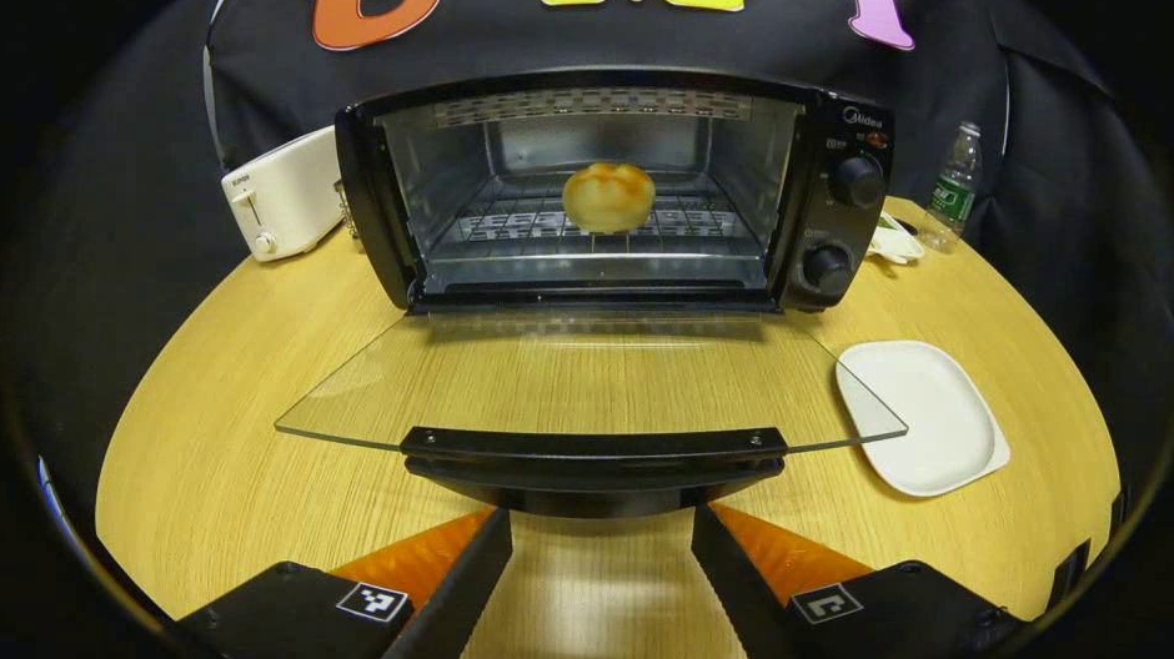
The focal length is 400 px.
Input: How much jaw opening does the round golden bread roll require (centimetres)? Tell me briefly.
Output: The round golden bread roll: about 6.3 cm.
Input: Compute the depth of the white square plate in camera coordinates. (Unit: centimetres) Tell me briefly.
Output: Depth: 19.5 cm.
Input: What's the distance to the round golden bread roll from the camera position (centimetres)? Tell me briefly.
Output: Roughly 24.7 cm from the viewpoint.
